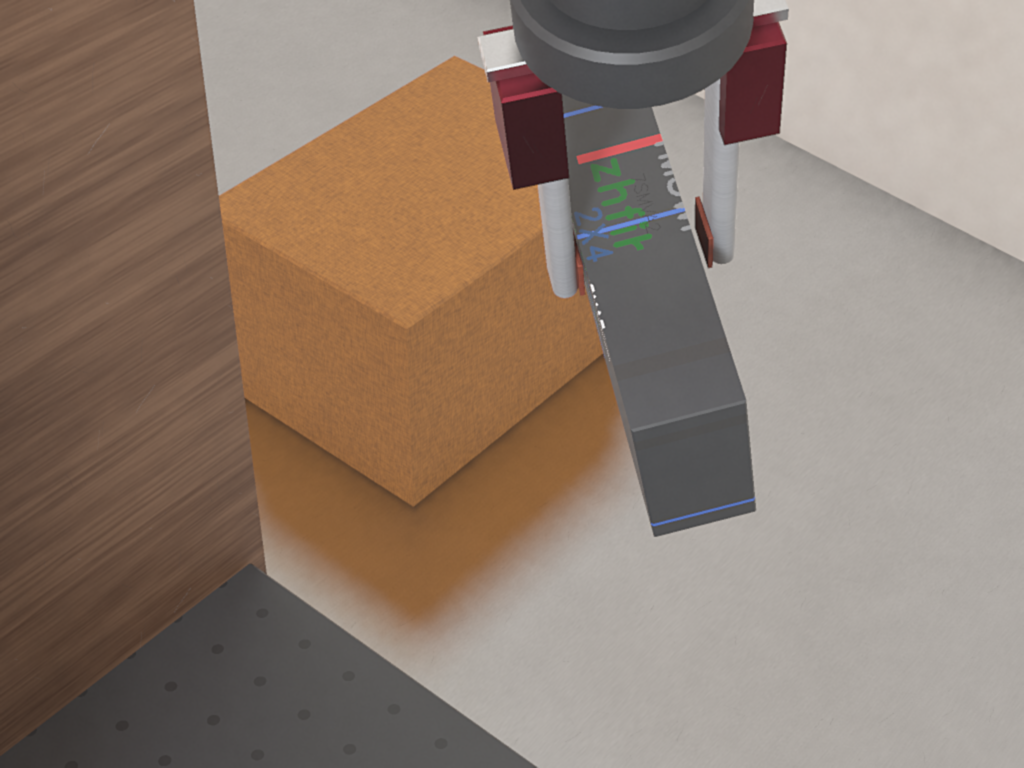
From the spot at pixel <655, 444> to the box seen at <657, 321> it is 44 millimeters.
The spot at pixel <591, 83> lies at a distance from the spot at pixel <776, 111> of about 84 millimeters.
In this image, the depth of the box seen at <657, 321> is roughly 593 millimeters.
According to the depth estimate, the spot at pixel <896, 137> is 2826 millimeters from the camera.
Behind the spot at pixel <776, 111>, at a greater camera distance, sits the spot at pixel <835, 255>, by 2207 millimeters.
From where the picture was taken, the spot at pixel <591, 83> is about 503 millimeters away.
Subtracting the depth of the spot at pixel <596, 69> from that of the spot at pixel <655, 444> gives 86 millimeters.
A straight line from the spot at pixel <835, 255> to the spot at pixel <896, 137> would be 242 millimeters long.
